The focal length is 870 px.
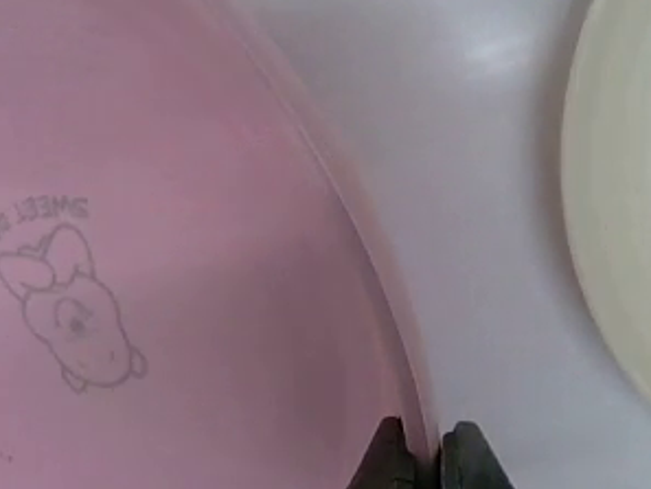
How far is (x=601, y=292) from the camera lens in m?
0.227

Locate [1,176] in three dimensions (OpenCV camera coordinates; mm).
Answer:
(-69, -14, 199)

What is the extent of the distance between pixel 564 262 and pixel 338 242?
107 millimetres

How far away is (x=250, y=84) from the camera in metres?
0.160

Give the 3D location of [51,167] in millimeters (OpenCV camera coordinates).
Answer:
(-57, -16, 192)

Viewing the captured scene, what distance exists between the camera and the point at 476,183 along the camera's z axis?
0.811ft

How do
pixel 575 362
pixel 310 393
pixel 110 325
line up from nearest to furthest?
pixel 310 393 → pixel 110 325 → pixel 575 362

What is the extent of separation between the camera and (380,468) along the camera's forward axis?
0.379ft

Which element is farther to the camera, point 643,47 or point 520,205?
point 520,205

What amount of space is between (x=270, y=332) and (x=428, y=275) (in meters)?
0.089

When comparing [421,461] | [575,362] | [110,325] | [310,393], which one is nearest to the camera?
[421,461]

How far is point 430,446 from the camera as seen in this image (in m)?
0.127

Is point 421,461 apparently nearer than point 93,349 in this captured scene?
Yes

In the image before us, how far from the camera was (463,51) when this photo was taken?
24.1 centimetres

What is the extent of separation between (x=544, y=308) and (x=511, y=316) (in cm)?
1.0

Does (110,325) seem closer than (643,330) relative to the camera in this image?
Yes

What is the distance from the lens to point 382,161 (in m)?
0.254

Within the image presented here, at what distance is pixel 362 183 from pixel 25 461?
0.377ft

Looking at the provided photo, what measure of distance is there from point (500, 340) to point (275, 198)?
0.375 ft

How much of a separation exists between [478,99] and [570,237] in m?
0.048

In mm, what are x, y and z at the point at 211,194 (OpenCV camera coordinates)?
(-22, -10, 173)

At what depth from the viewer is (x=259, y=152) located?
0.164 metres

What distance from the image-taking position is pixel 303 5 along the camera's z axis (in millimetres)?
251
